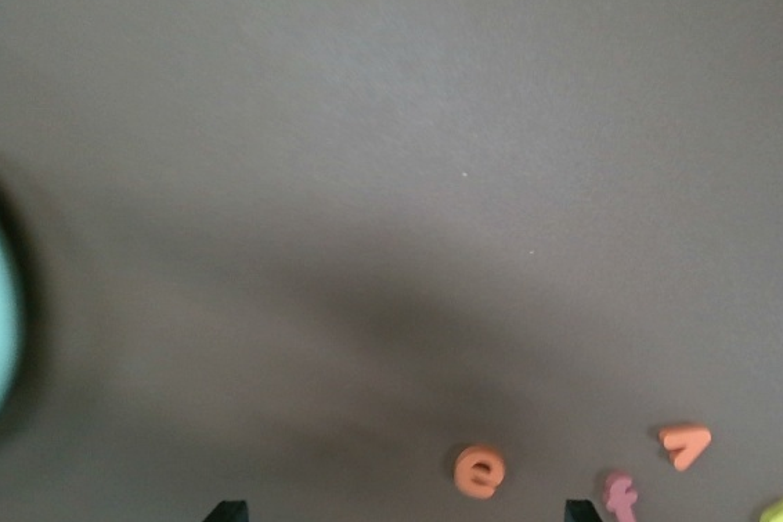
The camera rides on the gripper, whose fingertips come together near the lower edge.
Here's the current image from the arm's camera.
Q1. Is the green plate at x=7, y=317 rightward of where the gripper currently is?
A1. No

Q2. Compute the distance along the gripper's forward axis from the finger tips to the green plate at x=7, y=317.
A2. 74 mm

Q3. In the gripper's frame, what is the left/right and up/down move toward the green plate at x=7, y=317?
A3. Left by 181 mm and up by 52 mm

